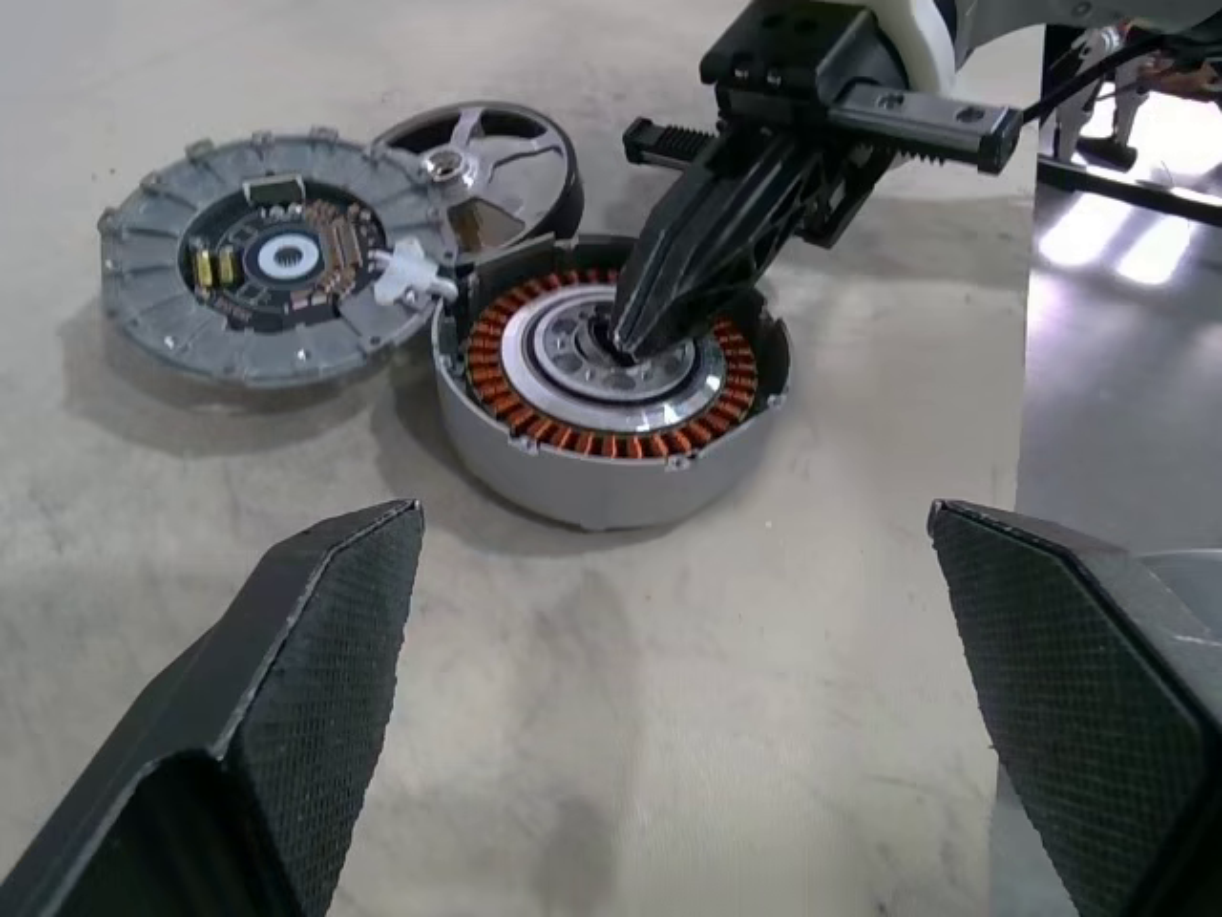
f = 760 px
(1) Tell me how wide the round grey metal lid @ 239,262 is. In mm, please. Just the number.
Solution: 94
